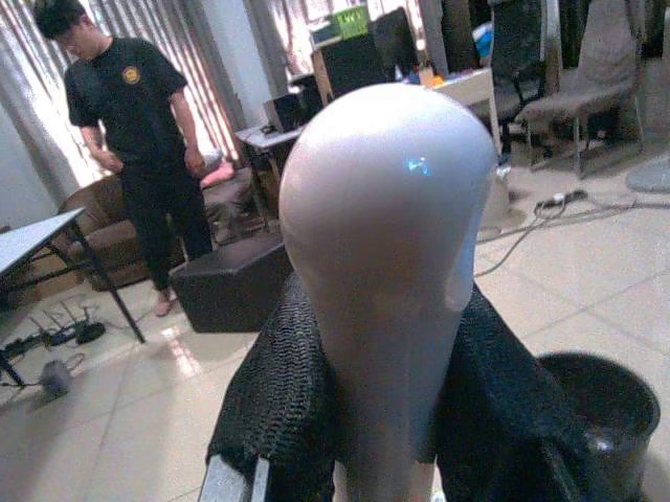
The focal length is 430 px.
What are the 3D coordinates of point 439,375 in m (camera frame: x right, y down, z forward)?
(0.015, 0.019, 0.064)

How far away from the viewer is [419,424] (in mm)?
68

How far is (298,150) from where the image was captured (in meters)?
0.070

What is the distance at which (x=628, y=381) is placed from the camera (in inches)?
31.09

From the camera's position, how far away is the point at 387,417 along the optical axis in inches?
2.54

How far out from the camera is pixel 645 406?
0.763 metres

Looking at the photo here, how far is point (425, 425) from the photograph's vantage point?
69 millimetres

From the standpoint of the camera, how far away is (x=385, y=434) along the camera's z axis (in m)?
0.067

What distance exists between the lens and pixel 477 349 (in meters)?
0.064

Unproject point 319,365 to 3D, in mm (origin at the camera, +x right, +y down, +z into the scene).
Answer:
(-3, 16, 62)

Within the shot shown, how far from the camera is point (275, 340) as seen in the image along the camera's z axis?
68 mm
